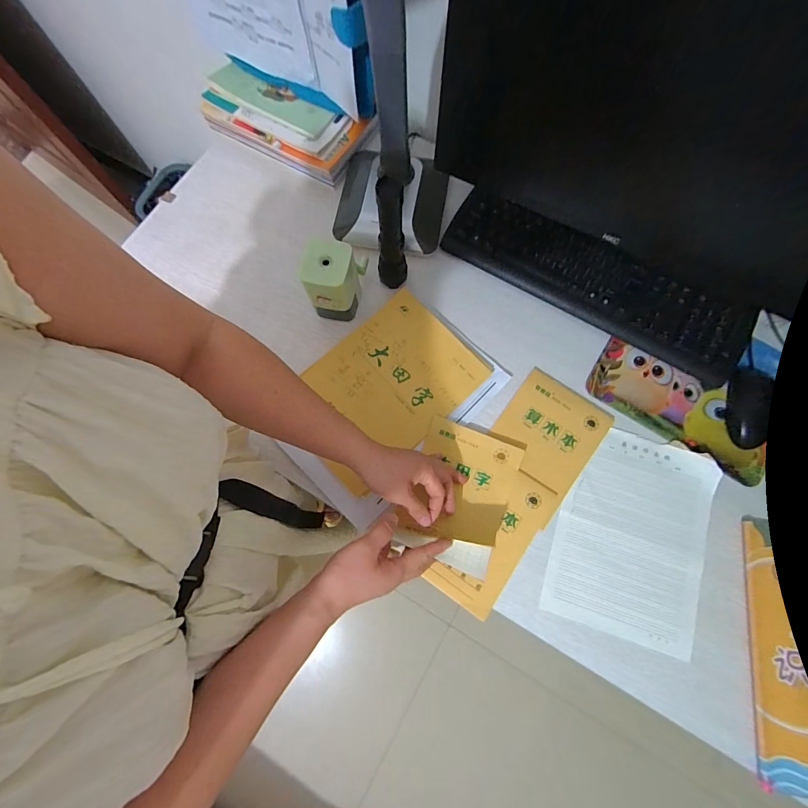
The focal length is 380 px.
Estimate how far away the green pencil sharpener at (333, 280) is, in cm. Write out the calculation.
Endpoints: (333, 239), (333, 320)
Actual span ≈ 11.3 cm
Span in pixels = 320 − 239 = 81 px
Distance from the camera = focal length × actual span / span in pixels = 380 × 11.3 / 81 = 53.0 cm
